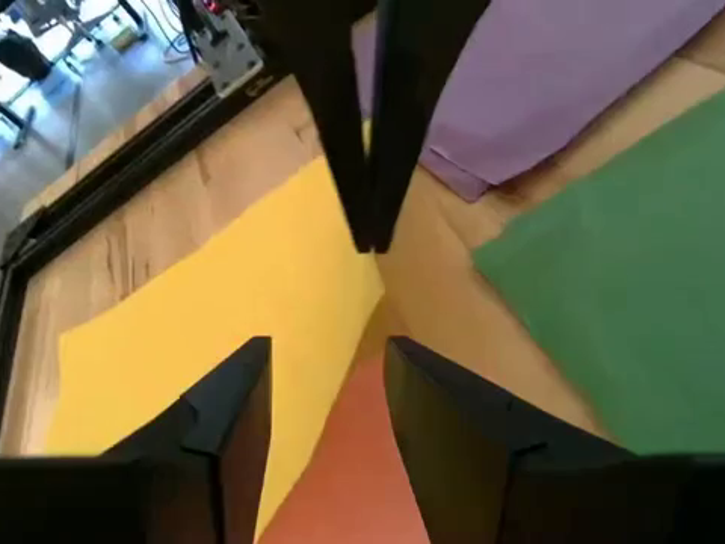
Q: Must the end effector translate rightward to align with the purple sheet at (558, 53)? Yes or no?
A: Yes
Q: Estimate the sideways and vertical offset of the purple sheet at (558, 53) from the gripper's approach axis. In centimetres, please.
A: Right 13.7 cm / up 8.0 cm
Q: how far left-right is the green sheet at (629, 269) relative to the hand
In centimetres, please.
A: Right 12.3 cm
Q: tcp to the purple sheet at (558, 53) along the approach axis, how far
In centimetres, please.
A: ~20.1 cm
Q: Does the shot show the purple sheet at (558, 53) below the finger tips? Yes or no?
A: No
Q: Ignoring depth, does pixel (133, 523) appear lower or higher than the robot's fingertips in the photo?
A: Lower
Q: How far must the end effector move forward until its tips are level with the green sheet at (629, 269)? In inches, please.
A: ~3.4 in
